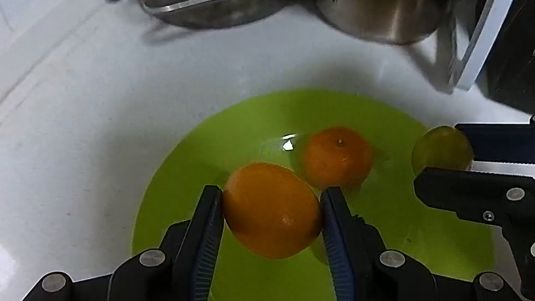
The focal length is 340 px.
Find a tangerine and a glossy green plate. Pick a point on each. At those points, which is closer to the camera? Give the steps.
Tangerine: at (337, 157), depth ~ 19.4 cm
Glossy green plate: at (188, 154), depth ~ 21.5 cm
Depths: 19.4 < 21.5
Closer: tangerine
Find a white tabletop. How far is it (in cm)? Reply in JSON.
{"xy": [1, 121], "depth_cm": 25.2}
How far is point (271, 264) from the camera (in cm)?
18.2
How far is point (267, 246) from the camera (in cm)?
10.6
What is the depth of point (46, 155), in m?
0.232
